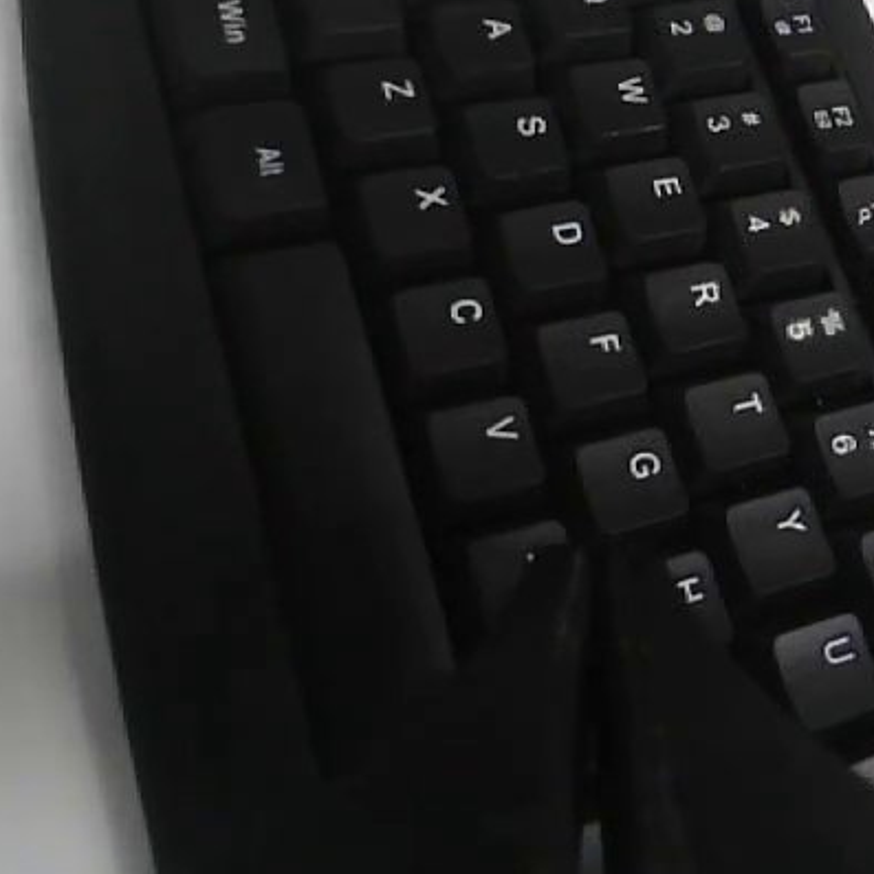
Work out whether, in its camera frame, the gripper shifts up or down to point straight at the keyboard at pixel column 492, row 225. Use a full sentence. -> For the jaws to point directly at the keyboard, the camera frame direction is up.
Please tell me the depth of the keyboard as seen from the camera. Use a full sentence. -> By my estimate, the keyboard is 17 centimeters from the camera.
Align with the keyboard: left or right? Tell me briefly. -> Measured against the claw, the keyboard lies left.
